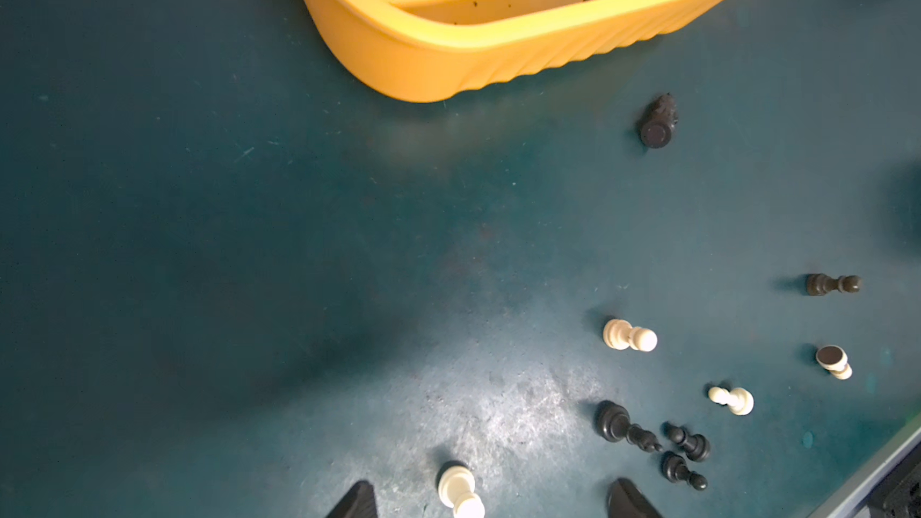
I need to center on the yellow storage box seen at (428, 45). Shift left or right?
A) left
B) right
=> A
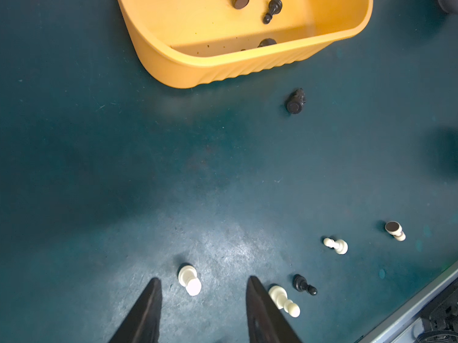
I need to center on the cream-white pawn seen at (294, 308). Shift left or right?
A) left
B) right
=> B
